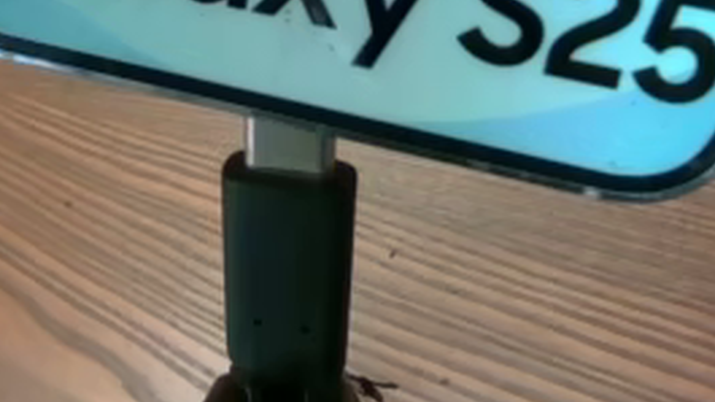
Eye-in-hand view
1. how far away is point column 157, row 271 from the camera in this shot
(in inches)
Roughly 17.1 in.
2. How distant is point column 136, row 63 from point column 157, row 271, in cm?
Around 37.5 cm, point to point.
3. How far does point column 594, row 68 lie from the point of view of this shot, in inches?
2.5 in from the camera.
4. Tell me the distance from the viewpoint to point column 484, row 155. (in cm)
I'd say 6.8 cm.
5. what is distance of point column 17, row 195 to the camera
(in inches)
Roughly 19.3 in.
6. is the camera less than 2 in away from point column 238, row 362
No.
